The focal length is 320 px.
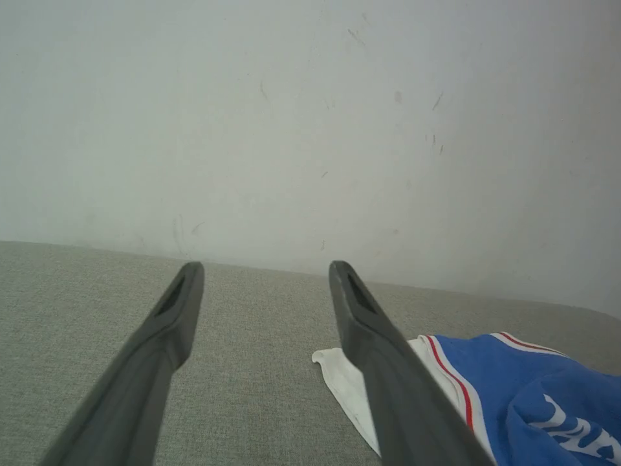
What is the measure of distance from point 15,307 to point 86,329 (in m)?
0.08

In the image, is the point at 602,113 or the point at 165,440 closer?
the point at 165,440

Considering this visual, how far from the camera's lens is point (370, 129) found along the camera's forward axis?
51.0 centimetres

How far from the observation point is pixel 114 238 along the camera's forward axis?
52.5 centimetres

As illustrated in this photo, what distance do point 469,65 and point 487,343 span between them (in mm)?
399

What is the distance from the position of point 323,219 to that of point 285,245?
0.08m

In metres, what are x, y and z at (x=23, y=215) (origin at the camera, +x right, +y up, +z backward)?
(-0.476, 0.029, -0.482)

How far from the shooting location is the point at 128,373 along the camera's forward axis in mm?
64

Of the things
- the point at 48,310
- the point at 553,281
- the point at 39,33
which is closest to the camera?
the point at 48,310

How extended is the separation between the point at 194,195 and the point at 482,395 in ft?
1.48

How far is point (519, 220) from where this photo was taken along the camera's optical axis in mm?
620

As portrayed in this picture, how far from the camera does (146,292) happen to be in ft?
1.09

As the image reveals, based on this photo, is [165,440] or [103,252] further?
[103,252]

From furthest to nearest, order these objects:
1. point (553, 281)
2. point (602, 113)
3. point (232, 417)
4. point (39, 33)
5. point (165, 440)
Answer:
point (553, 281)
point (602, 113)
point (39, 33)
point (232, 417)
point (165, 440)

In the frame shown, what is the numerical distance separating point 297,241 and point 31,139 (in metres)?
0.45

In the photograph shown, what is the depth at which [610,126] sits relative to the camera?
569mm

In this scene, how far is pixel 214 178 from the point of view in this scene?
50.7 centimetres

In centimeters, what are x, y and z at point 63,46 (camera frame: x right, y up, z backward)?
(-33.8, 25.8, -39.6)

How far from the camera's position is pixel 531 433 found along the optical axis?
0.758 ft

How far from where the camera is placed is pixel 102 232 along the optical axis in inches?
20.32

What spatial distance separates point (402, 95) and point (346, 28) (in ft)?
0.42

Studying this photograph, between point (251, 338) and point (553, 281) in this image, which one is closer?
point (251, 338)

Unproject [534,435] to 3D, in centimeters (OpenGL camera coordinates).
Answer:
(15.3, -13.8, -23.0)
